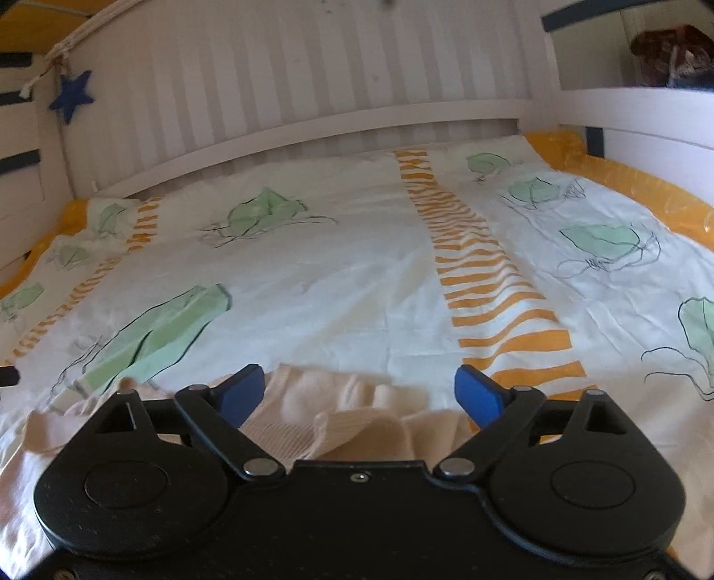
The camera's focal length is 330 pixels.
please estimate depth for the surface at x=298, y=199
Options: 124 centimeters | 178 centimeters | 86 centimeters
86 centimeters
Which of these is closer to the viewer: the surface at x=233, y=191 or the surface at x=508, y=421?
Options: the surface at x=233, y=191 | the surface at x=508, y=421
the surface at x=508, y=421
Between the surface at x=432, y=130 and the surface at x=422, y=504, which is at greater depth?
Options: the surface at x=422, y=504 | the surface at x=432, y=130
the surface at x=432, y=130
